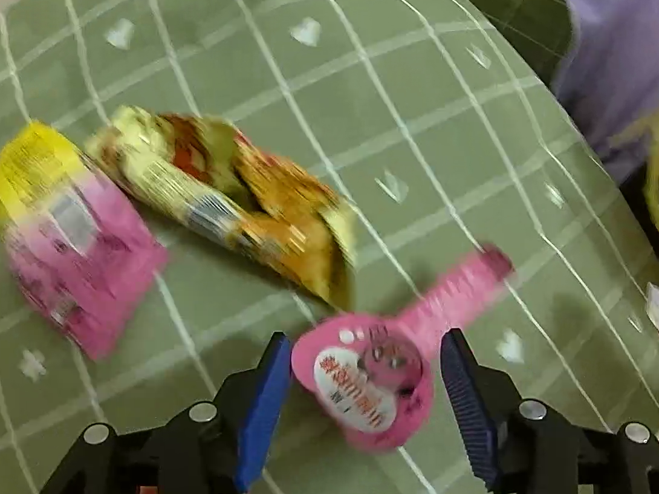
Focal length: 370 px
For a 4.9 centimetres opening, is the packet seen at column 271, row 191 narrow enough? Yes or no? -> Yes
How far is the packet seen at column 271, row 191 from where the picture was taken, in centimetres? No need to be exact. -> Approximately 14 centimetres
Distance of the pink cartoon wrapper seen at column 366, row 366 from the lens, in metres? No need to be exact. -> Approximately 0.12 metres
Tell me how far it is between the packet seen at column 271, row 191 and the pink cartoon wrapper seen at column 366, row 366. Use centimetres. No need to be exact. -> Approximately 7 centimetres
